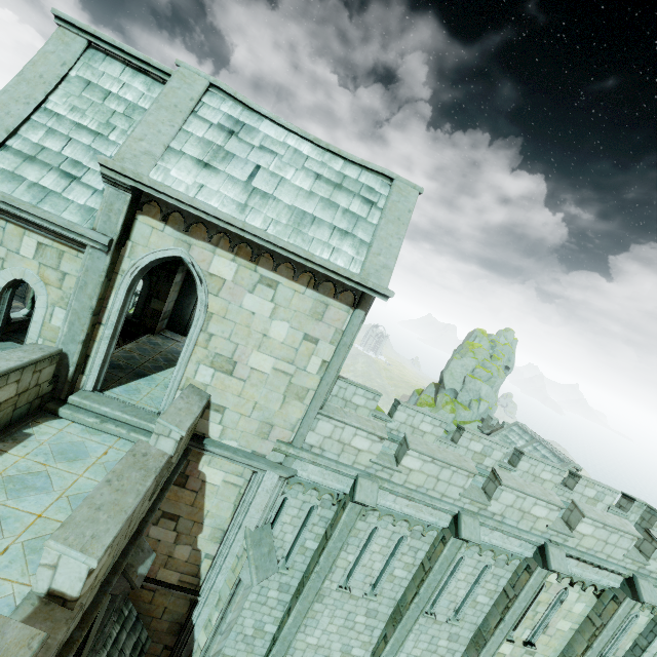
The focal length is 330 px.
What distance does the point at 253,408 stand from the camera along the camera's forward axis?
29.2ft

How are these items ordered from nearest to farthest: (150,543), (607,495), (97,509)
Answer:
(97,509), (150,543), (607,495)

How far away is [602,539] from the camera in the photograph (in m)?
10.7

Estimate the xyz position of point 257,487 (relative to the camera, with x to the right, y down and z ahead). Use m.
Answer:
(-1.99, 4.42, 9.15)

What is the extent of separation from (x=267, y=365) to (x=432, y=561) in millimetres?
8025

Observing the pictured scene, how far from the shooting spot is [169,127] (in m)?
7.35

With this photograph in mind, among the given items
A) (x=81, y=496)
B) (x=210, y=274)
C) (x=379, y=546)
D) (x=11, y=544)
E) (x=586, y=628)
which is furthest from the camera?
(x=586, y=628)

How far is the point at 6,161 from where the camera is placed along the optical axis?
7.30 metres

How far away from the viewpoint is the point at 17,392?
6762mm

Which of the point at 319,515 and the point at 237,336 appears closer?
the point at 237,336

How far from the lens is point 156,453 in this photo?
591 centimetres

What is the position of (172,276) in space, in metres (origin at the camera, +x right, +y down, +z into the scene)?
(-6.28, -2.09, 13.27)

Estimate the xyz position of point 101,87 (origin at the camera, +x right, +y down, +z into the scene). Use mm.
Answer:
(-5775, -6114, 8344)

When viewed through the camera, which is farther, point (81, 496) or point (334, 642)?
point (334, 642)

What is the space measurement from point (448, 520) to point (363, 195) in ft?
32.5

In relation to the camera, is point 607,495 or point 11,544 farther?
point 607,495

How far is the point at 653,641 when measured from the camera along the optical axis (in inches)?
462

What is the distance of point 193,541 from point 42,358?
654cm

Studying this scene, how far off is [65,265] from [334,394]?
904 cm

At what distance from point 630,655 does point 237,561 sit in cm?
1497

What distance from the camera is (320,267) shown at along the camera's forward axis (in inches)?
300

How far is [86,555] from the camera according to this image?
3.92m

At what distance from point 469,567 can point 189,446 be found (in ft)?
32.3
